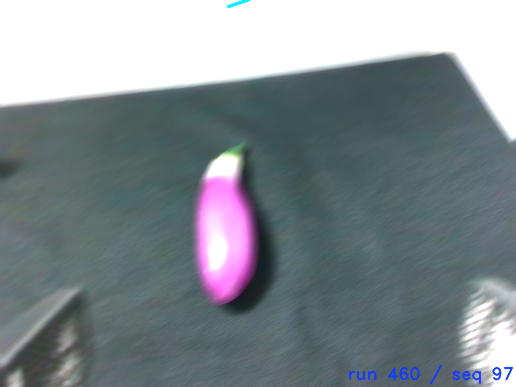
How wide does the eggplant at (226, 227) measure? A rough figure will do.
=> 5 cm.
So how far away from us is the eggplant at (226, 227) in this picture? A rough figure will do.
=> 44 cm.
